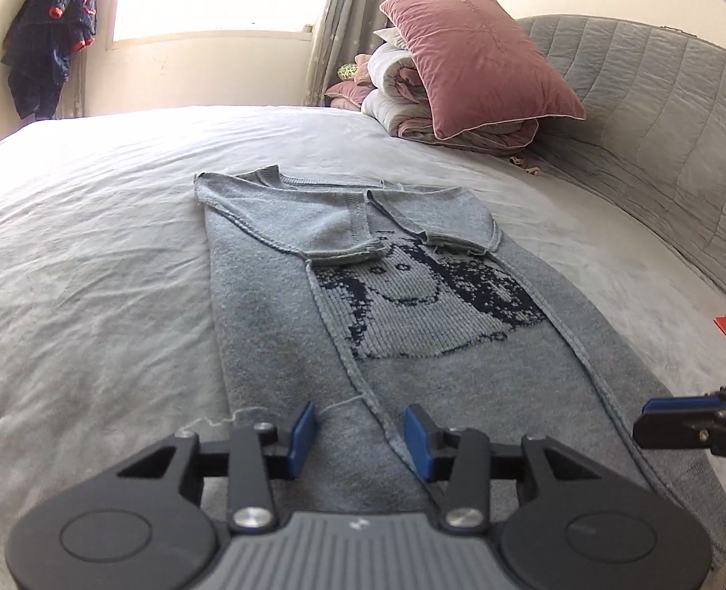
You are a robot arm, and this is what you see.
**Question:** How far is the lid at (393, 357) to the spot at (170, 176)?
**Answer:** lid not visible

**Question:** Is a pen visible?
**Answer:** no

